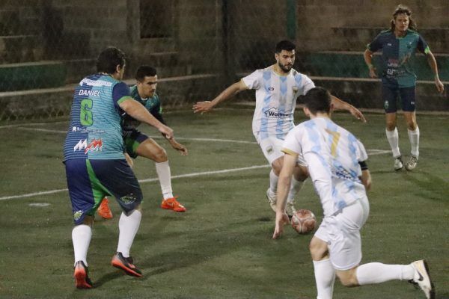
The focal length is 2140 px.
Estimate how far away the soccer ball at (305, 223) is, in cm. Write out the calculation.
Edges: (290, 221), (316, 221)
Actual size: about 23.6 cm
Apparent size = 316 - 290 = 26 px
Distance = focal length * actual size / apparent size = 2140 * 23.6 / 26 = 1942.5 cm
